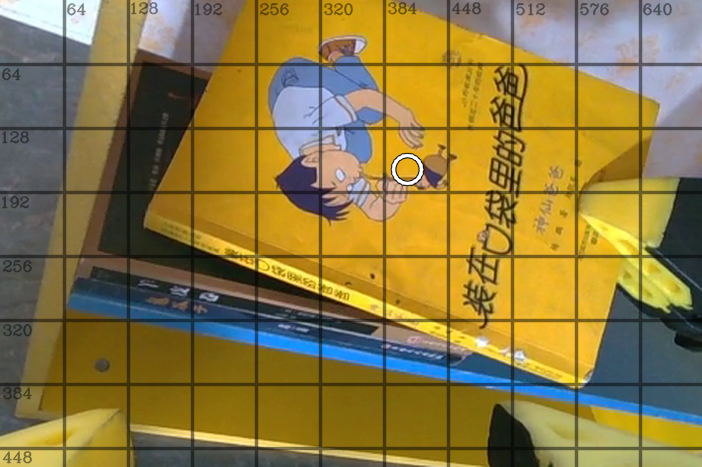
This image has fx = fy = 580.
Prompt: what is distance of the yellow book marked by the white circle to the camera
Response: 0.264 m

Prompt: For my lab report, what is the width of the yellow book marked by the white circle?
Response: 0.194 m

